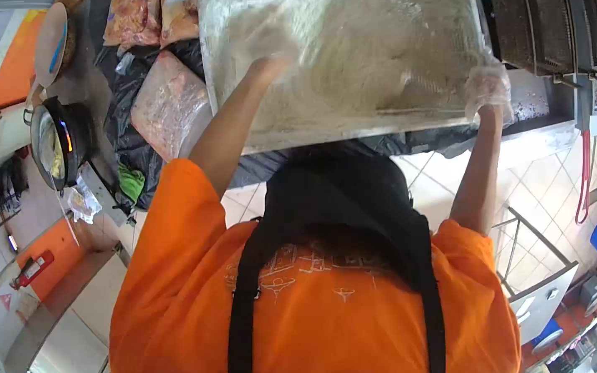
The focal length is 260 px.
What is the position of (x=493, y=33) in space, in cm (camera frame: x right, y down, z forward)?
(44.4, -35.2, 38.5)

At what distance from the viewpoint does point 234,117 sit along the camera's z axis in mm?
362

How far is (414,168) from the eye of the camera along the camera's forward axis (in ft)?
4.603

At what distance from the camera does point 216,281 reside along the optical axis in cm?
22.0

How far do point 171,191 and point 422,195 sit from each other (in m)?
1.469

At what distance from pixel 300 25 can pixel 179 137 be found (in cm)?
39.8

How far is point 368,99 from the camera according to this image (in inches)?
19.44

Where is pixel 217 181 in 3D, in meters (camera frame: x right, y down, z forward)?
(-0.114, -0.005, 0.348)

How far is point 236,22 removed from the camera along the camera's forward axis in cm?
48.7

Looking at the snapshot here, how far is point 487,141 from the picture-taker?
0.329m

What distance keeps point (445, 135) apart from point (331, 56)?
33.4 cm

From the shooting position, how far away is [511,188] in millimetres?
1320

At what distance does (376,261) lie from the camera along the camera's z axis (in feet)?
0.854

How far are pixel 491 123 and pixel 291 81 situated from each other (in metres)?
0.417

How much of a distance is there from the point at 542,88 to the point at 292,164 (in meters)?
0.800

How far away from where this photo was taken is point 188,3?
0.430 meters

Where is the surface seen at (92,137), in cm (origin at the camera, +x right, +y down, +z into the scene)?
(-72.1, -14.7, 66.3)
